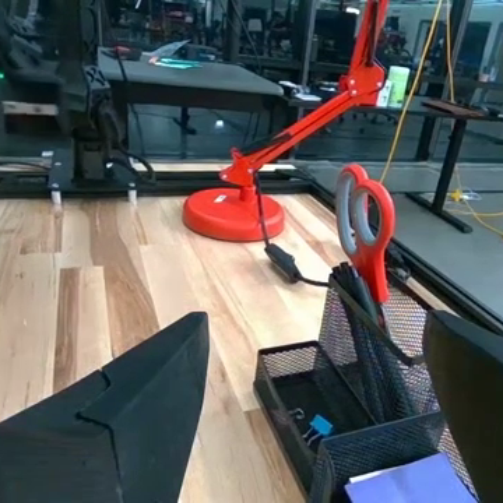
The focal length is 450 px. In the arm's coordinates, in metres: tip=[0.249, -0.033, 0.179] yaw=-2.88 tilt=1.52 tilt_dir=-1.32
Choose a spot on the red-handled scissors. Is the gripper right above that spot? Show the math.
Red-handled scissors: at (363, 245)
Going straight down, the gripper lands: below the picture
Error right in the picture ≈ 0.061 m
Error up in the picture ≈ 0.229 m
Picture right, in the arm's axes = (cos(yaw), sin(yaw)) = (cos(-2.88), sin(-2.88)) = (-0.966, -0.259)
Picture up, in the arm's axes = (-sin(yaw), cos(yaw)) = (0.259, -0.966)
Move = error right × picture right + error up × picture up = 0.061 × (-0.966, -0.259) + 0.229 × (0.259, -0.966) = (0.000, -0.237) m
New position = tip + move = (0.249, -0.033) + (0.000, -0.237) = (0.249, -0.270) m
Length of the move = √(0.000² + (-0.237)²) = 0.237 m
Lined up (within 0.02 m)? 0.237 ≥ 0.02, so no
